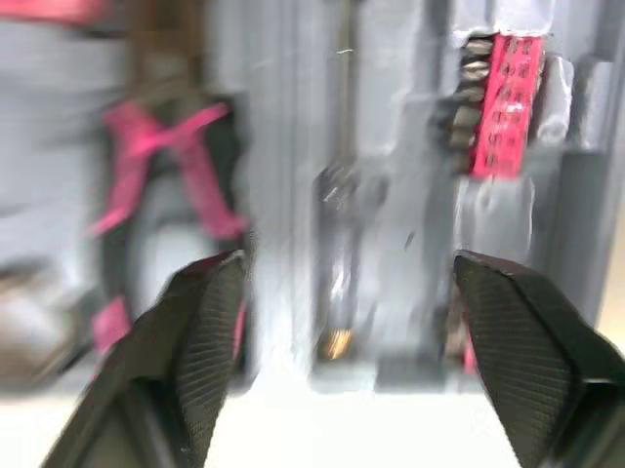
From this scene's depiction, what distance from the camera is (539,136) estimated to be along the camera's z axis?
14.3cm

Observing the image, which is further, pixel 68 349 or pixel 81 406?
pixel 68 349

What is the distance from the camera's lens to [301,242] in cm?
14.1

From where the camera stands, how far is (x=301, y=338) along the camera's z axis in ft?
0.492

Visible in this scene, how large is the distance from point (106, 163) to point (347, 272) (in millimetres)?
97

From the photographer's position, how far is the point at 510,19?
0.425 ft

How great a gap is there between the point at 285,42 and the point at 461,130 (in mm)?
70

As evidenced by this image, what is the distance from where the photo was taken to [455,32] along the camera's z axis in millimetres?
132

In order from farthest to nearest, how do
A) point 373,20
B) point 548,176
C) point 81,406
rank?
point 548,176
point 373,20
point 81,406

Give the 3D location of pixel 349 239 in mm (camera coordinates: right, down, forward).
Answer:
(14, 3, 149)

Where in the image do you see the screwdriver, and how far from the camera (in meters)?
(342, 145), 0.139 meters

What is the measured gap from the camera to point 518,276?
7.5 cm

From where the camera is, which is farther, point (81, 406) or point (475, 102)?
point (475, 102)

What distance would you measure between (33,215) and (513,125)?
7.03 inches

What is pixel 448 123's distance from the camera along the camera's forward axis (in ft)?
0.469

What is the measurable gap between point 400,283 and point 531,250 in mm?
55

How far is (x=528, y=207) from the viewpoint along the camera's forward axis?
15.2cm

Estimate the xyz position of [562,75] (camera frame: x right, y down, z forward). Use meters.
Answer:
(0.091, -0.057, 0.139)
